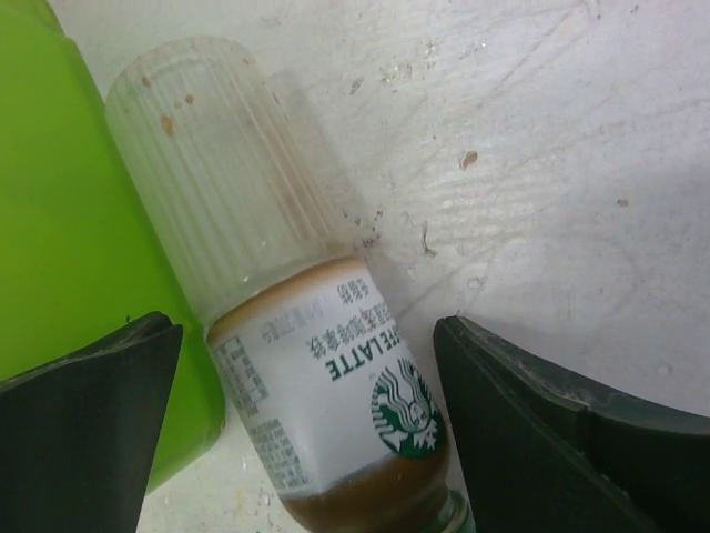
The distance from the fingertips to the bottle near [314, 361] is 0.034 meters.
